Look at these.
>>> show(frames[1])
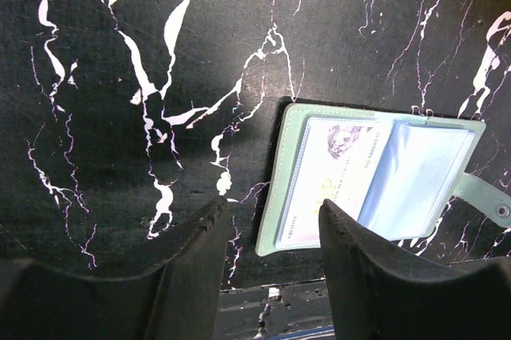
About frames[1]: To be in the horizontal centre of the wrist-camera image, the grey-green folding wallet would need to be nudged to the left.
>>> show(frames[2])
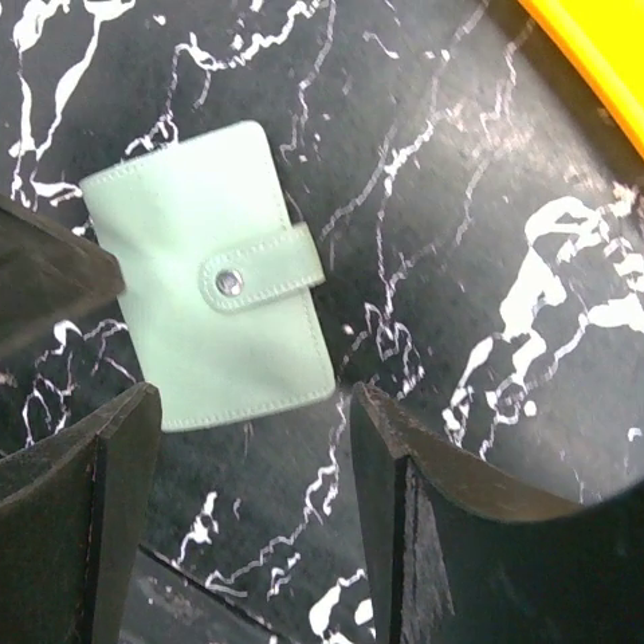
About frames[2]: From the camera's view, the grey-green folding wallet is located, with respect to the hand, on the left.
